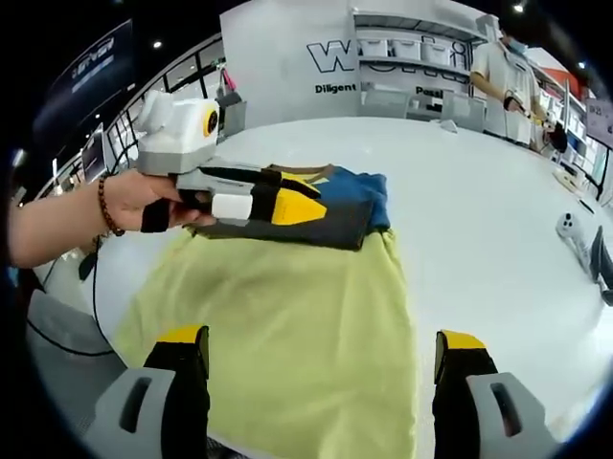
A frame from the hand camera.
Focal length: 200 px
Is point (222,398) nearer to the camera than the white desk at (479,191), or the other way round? point (222,398)
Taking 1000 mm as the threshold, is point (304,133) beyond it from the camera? no
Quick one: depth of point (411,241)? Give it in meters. 0.230 m
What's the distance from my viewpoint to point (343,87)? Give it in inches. 80.2 in
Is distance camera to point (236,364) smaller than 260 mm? yes
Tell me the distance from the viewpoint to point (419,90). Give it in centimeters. 181.9 cm
